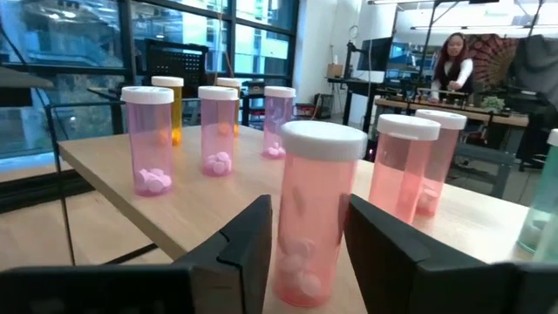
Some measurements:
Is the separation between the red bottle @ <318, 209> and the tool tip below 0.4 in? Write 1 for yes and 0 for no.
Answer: 0
